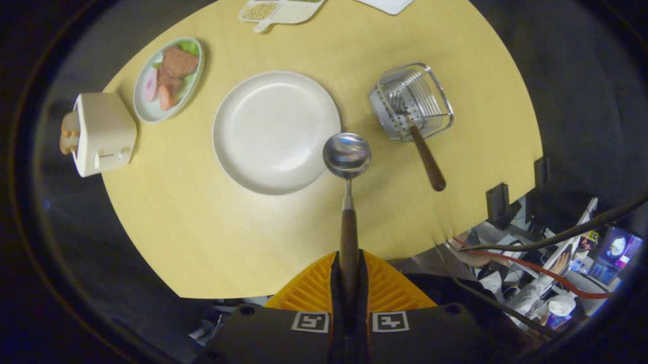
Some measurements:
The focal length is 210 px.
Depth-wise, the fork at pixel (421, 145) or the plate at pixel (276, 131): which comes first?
The fork.
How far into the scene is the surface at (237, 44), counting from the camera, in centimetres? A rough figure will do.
Around 30 cm.
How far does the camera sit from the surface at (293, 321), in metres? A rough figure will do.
It's 0.06 m away.
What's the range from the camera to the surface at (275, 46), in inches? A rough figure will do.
Roughly 12 in from the viewpoint.
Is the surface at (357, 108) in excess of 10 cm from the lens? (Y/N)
Y
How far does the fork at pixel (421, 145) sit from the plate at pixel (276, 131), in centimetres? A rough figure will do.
About 23 cm apart.
